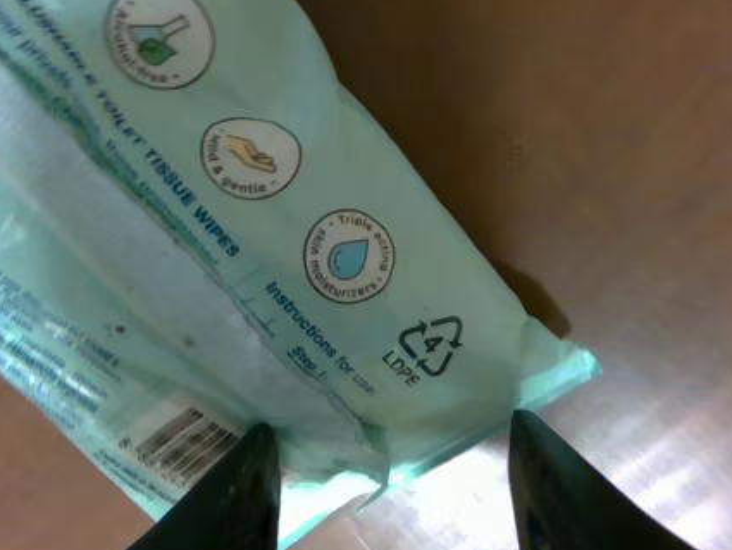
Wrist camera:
Query: whats closer to the camera the point at <291, 433> or the point at <576, 523>
Result: the point at <576, 523>
Query: Along the viewing direction, how far away is the point at <708, 166> (m)? Round it.
Result: 0.09 metres
Query: From the camera's point of view, is the point at <698, 304> more than 0.05 metres away? Yes or no?
Result: yes
Query: Would the point at <701, 252> be more than 0.06 metres from the camera in this shot? Yes or no?
Result: yes
Query: Depth-wise, which is further back, the point at <360, 535> or the point at <271, 221>?
Result: the point at <360, 535>
